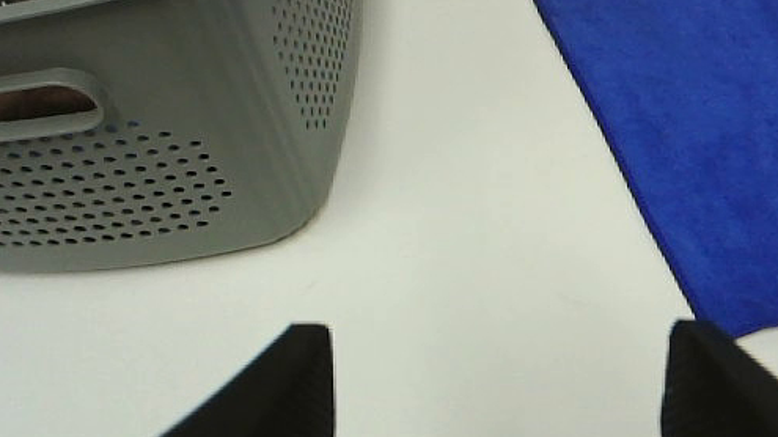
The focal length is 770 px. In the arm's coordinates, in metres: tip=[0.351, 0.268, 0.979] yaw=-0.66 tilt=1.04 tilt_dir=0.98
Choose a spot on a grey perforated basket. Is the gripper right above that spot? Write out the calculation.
Grey perforated basket: pixel (214, 58)
Spot straight below the gripper: below the picture
Gap right in the picture ≈ -0.135 m
Gap up in the picture ≈ 0.204 m
Picture right, in the arm's axes = (cos(yaw), sin(yaw)) = (cos(-0.66), sin(-0.66)) = (0.790, -0.613)
Picture up, in the arm's axes = (-sin(yaw), cos(yaw)) = (0.613, 0.790)
Move = gap right * picture right + gap up * picture up = -0.135 * (0.790, -0.613) + 0.204 * (0.613, 0.790) = (0.018, 0.244) m
Target = tip + move = (0.351, 0.268) + (0.018, 0.244) = (0.369, 0.512) m
Length of the move = sqrt(0.018^2 + 0.244^2) = 0.245 m
Lined up (within 0.02 m)? 0.245 >= 0.02, so no
